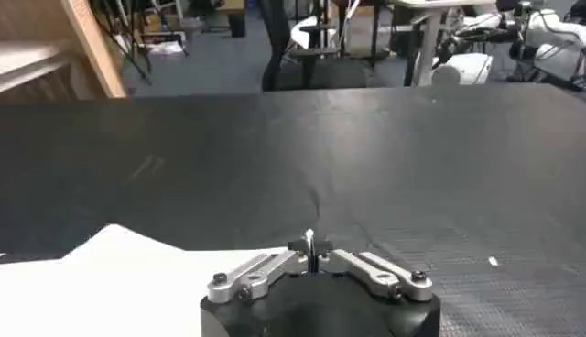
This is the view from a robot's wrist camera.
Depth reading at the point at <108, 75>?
approx. 105.1 centimetres

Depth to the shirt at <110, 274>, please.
approx. 21.0 centimetres

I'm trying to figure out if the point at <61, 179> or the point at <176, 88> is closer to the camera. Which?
the point at <61, 179>

